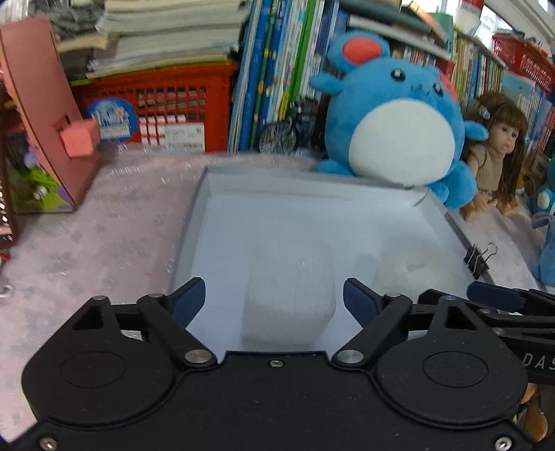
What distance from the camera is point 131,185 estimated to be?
0.936ft

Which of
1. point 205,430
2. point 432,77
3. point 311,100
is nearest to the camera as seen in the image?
point 205,430

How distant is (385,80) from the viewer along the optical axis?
0.262m

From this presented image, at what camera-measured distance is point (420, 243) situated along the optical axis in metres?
0.271

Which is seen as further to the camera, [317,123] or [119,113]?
[317,123]

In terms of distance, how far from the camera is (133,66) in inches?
9.85

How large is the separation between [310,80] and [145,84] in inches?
8.61

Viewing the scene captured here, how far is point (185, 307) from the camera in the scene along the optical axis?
10.9 cm

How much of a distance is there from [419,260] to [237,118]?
30.6 centimetres

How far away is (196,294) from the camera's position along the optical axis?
123mm

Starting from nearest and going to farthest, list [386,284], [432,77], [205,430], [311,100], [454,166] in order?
[205,430] < [386,284] < [432,77] < [454,166] < [311,100]

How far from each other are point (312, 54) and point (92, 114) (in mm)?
343

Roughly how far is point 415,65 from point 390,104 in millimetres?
87

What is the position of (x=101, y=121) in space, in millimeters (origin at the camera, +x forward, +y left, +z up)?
(309, 265, 147)

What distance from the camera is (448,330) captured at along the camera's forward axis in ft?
0.201

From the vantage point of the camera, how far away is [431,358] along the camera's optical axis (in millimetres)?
51

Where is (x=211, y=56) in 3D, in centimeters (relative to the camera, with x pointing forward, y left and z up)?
(25.9, 7.6, 19.4)

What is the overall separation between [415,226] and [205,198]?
0.256m

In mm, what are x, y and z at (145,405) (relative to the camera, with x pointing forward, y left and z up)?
(38, 27, -39)

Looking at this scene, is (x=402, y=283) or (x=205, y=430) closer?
(x=205, y=430)

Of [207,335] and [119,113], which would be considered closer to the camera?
[207,335]

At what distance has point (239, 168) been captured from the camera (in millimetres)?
294

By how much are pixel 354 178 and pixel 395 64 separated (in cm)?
16.5
